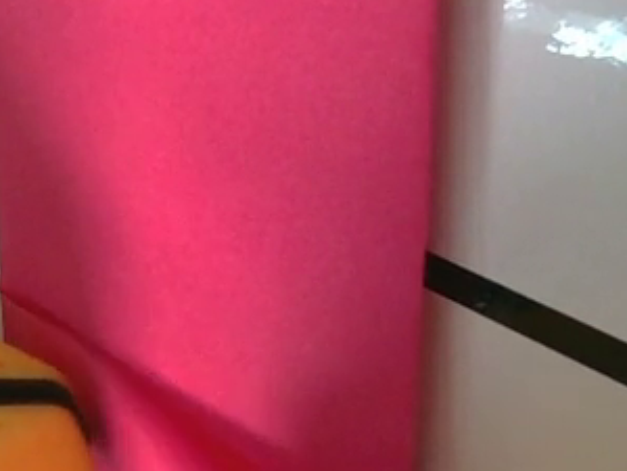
viewer distance to the surface at 320,264	0.097 m
the surface at 256,277 to the red strip @ 237,116 straight line	0.020 m
closer to camera (the surface at 621,287 vs the surface at 205,126)	the surface at 621,287
point-to-point distance the surface at 621,287–the surface at 600,174	0.011 m
the red strip @ 237,116 camera depth	0.102 m
